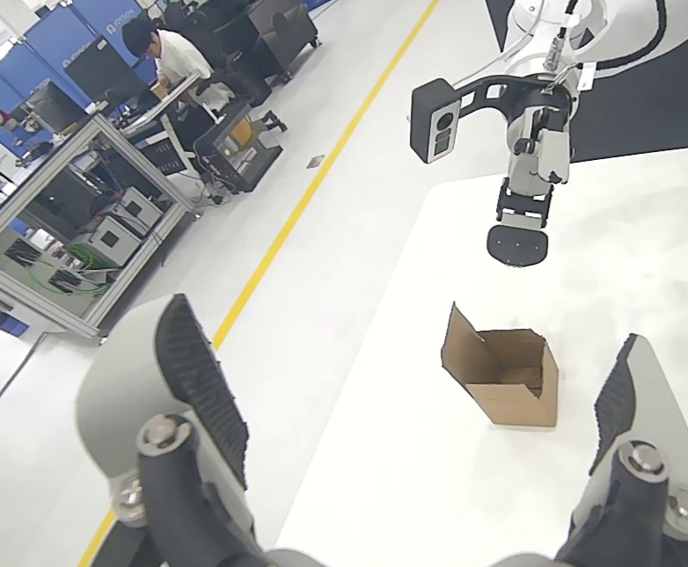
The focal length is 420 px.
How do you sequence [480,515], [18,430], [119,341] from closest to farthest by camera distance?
[119,341] < [480,515] < [18,430]

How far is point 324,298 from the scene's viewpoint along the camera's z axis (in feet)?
6.61

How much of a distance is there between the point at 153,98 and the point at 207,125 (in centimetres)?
38.2

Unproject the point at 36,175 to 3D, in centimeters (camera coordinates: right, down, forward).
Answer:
(-182.7, -64.1, 273.6)

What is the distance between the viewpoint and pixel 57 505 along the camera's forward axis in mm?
2145

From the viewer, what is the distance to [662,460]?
0.226ft

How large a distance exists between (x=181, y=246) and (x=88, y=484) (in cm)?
176.7

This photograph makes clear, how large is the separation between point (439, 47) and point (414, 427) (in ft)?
10.80

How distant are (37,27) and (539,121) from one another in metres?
7.05

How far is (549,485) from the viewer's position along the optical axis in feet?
1.44

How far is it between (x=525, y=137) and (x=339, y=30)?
206.06 inches

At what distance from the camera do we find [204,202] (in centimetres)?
358.4

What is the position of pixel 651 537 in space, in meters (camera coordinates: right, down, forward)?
(0.051, 0.042, 0.059)

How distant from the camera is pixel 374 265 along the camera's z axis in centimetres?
197.8

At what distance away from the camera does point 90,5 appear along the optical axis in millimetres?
5703

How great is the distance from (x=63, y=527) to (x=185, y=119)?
2.66 m

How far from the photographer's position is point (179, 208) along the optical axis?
11.206 ft

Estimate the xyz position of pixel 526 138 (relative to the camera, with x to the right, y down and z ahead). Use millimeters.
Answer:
(155, -125, 349)

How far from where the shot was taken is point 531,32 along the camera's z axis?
0.39m

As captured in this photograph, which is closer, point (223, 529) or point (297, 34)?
point (223, 529)

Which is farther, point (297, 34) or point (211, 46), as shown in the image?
point (297, 34)

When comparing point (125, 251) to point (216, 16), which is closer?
point (125, 251)

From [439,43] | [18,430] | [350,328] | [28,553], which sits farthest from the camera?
[439,43]
